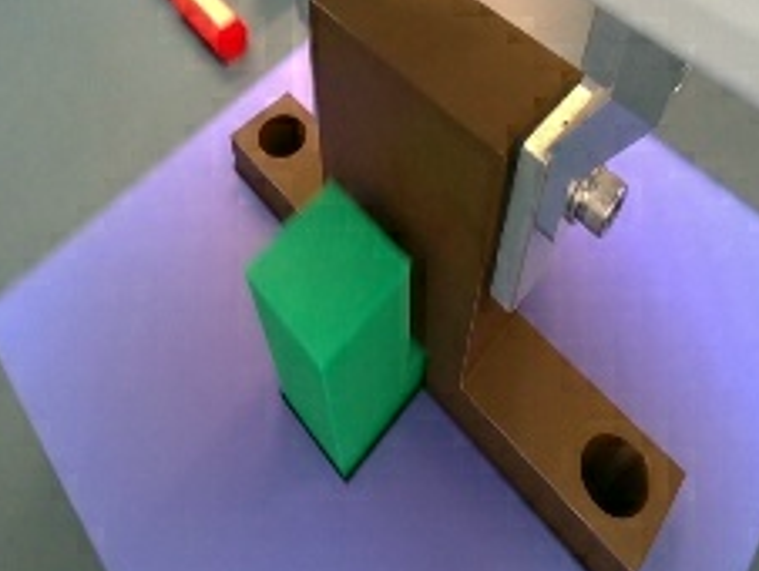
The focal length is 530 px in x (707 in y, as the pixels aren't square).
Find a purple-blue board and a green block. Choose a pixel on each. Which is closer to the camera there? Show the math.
Purple-blue board: at (172, 495), depth ≈ 16.3 cm
Green block: at (334, 327), depth ≈ 12.3 cm
Compare the depths: 12.3 < 16.3
Closer: green block
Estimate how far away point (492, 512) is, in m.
0.159
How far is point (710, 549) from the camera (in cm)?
15.3
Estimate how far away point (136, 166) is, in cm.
29.4
